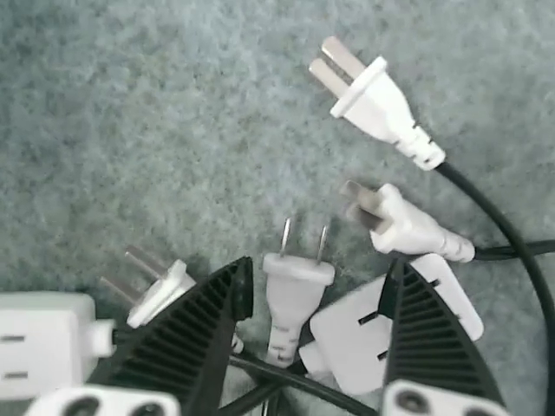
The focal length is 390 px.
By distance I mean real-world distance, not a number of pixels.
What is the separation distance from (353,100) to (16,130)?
0.375ft

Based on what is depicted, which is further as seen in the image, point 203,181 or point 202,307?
point 203,181

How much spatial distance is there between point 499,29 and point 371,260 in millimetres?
96

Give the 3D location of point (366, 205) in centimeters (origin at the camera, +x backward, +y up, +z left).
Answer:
(-12.4, 0.1, -2.6)

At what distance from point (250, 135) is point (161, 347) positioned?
0.077m

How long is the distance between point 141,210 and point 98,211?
0.048ft

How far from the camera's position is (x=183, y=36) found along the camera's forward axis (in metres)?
0.136

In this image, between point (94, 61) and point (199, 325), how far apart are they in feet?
0.322

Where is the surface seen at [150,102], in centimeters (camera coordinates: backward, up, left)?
(-13.6, 3.7, 4.7)

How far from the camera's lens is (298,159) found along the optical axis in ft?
0.456

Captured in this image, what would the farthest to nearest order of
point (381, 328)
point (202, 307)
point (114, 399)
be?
1. point (381, 328)
2. point (202, 307)
3. point (114, 399)

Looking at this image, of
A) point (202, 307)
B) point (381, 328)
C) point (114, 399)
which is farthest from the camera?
point (381, 328)

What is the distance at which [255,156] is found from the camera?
13.8 cm

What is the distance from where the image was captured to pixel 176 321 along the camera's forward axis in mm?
95

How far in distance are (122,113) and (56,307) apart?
67mm

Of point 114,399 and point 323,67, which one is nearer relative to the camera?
point 114,399

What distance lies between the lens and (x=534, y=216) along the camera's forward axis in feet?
0.473

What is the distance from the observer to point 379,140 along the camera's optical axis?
140 millimetres

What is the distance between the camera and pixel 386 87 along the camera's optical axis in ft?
0.392

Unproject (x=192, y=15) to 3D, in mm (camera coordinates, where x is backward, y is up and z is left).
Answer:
(-136, 67, 32)

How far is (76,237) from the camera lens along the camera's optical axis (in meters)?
0.136

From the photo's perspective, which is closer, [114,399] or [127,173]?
[114,399]

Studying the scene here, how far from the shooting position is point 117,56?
0.442 feet
